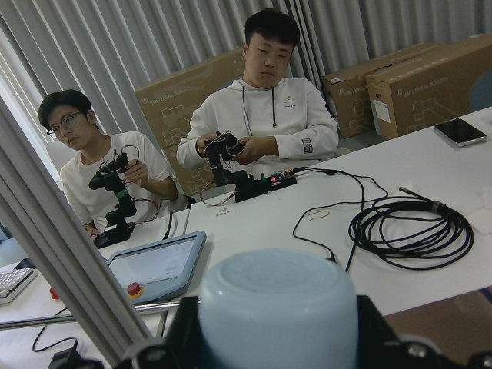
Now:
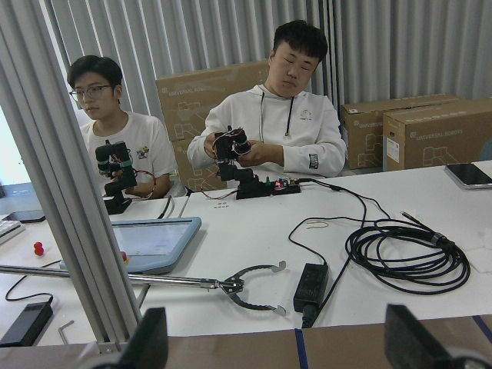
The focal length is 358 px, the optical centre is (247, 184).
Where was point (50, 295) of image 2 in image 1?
[74, 339]
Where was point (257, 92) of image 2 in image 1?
[237, 87]
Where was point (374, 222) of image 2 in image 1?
[374, 202]
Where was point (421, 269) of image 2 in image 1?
[426, 243]
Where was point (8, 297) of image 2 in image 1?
[35, 348]
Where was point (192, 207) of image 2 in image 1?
[195, 219]
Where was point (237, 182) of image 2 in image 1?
[234, 185]
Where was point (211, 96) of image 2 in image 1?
[191, 96]
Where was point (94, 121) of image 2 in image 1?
[79, 152]
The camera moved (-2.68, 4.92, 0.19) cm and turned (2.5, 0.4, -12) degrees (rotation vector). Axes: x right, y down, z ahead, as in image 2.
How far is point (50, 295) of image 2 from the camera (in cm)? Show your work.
Match in image 1: (74, 339)
Lens distortion: small
Without the rotation = (74, 339) rotated by (-2.5, -0.4, 12) degrees = (37, 318)
Shift in y = 318 - 295 = 23 px
Pixels from centre = 318 - 184 = 134 px
Depth = (focal length * move down - pixels from centre * move ahead) / shift = (358 * 4.92 - 134 * 0.19) / 23 = (1761.36 - 25.46) / 23 = 1735.9 / 23 = 75.5 cm
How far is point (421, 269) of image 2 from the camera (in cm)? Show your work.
Match in image 1: (426, 243)
Lens distortion: small
Without the rotation = (426, 243) rotated by (-2.5, -0.4, 12) degrees = (407, 295)
Shift in y = 295 - 269 = 26 px
Pixels from centre = 295 - 184 = 111 px
Depth = (focal length * move down - pixels from centre * move ahead) / shift = (358 * 4.92 - 111 * 0.19) / 26 = (1761.36 - 21.09) / 26 = 1740.27 / 26 = 66.9 cm
